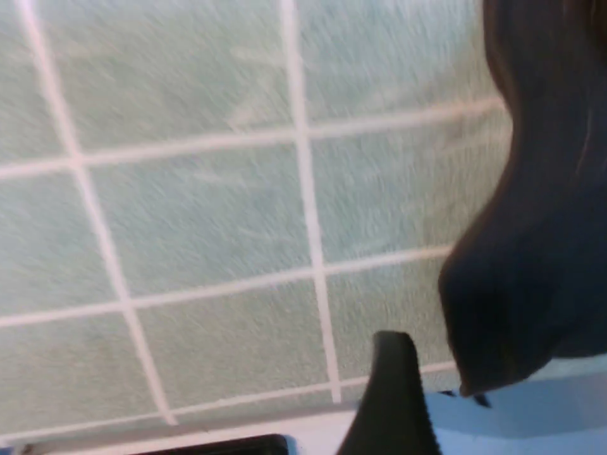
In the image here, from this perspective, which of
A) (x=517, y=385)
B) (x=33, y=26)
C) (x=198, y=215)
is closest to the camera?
(x=33, y=26)

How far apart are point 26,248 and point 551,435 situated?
17.2cm

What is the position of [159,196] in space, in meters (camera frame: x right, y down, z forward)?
(-0.032, -0.007, 0.129)

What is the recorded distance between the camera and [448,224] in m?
0.14

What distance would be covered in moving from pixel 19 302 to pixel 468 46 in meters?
0.12

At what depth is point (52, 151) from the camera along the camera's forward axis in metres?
0.12

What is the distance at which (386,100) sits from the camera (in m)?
0.12

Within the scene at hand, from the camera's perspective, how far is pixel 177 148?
12.4cm

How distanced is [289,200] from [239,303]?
0.03 metres

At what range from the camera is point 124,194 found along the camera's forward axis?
0.13 m

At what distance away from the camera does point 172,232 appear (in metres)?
0.13

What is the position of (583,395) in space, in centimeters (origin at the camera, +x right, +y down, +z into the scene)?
(9.1, 5.5, 18.3)

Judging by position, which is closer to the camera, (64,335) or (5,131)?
(5,131)

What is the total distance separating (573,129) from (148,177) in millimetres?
96

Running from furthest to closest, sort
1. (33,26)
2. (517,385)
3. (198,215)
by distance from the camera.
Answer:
(517,385)
(198,215)
(33,26)

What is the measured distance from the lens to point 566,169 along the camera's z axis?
0.13 m

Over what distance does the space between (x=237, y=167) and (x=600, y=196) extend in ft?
0.29

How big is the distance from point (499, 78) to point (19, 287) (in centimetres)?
12.0

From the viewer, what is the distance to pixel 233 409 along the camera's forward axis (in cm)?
16.7

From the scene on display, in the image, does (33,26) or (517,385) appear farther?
(517,385)

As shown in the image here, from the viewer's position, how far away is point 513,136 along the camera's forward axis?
0.13m

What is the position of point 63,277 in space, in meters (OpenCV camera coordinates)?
(-0.057, 0.012, 0.138)
